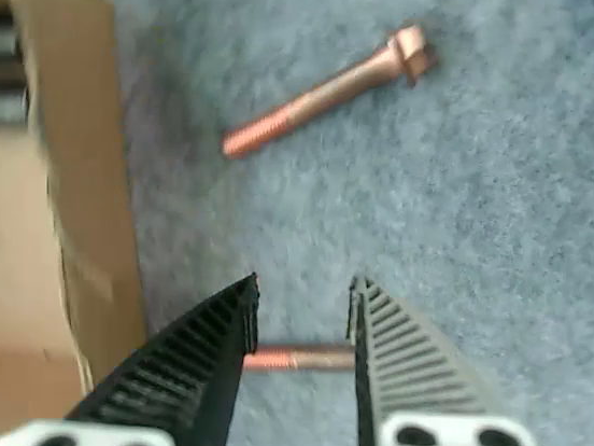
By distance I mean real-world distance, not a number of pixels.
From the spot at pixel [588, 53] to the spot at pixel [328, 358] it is 13 cm.
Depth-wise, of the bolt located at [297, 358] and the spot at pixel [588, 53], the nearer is the spot at pixel [588, 53].
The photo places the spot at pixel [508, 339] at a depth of 18 cm.
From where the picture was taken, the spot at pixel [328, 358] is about 19 cm away.
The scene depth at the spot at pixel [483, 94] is 16 cm.
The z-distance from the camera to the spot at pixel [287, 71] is 16 cm.
